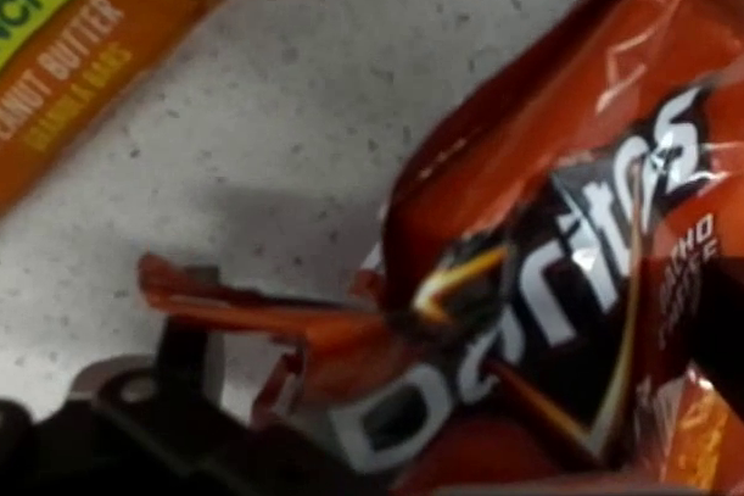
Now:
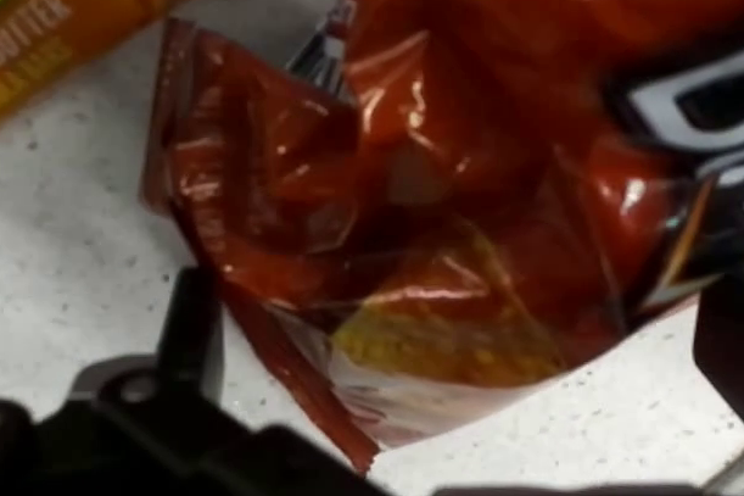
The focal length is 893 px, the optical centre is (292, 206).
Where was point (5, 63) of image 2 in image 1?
[69, 77]
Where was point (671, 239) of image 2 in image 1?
moved
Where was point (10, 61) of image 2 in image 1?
[73, 74]
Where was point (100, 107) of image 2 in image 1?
[190, 100]
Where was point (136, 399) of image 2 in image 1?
on the gripper
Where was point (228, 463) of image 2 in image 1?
on the gripper
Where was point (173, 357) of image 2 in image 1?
on the gripper
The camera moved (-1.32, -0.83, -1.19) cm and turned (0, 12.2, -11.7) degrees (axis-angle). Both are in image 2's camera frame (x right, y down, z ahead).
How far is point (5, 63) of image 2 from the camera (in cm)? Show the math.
In image 1: (69, 77)
Lens distortion: small
Corrected for the turn = (69, 77) rotated by (0, -12.2, 11.7) degrees = (-112, 1)
Parallax in x = -112 - 5 = -117 px
Pixels from centre = -112 - 292 = -404 px
Depth = (focal length * move right - pixels from centre * move ahead) / parallax = (893 * (-1.32) - (-404) * (-1.19)) / (-117) = (-1178.76 - 480.76) / (-117) = -1659.52 / (-117) = 14.2 cm
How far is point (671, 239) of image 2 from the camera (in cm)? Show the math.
In image 1: it moved, so can't triangulate
Estimated depth ≈ 11.9 cm
